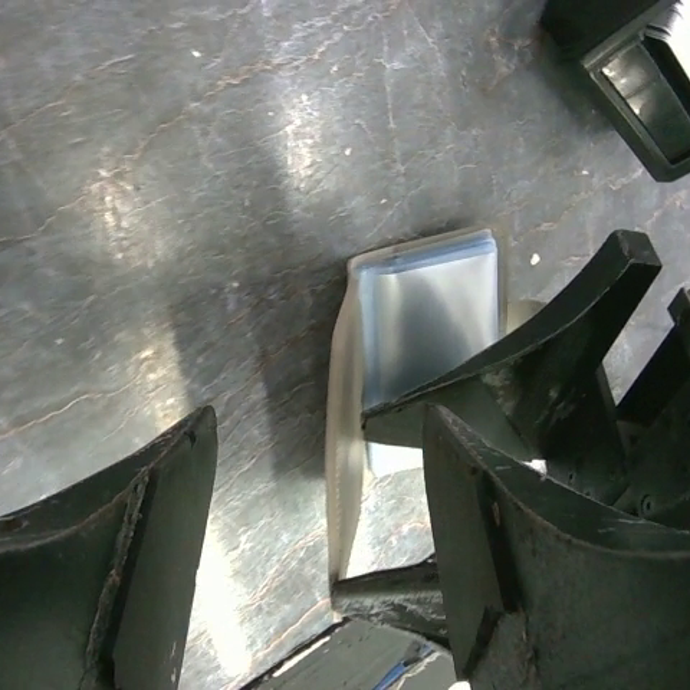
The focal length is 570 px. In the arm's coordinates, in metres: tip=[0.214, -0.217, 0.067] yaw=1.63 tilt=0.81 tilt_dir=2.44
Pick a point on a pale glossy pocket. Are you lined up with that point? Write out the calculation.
Pale glossy pocket: at (424, 319)
Going straight down, the gripper lands at: (216, 361)
Gap right in the image ≈ 0.095 m
Gap up in the image ≈ 0.001 m
Image right, in the arm's axes = (cos(yaw), sin(yaw)) = (cos(1.63), sin(1.63)) = (-0.059, 0.998)
Image up, in the arm's axes = (-sin(yaw), cos(yaw)) = (-0.998, -0.059)
Move = gap right · image right + gap up · image up = 0.095 · (-0.059, 0.998) + 0.001 · (-0.998, -0.059) = (-0.007, 0.095) m
Goal = tip + move = (0.214, -0.217) + (-0.007, 0.095) = (0.207, -0.122) m
Distance to move = √((-0.007)² + 0.095²) = 0.095 m
Lined up (within 0.02 m)? 0.095 ≥ 0.02, so no
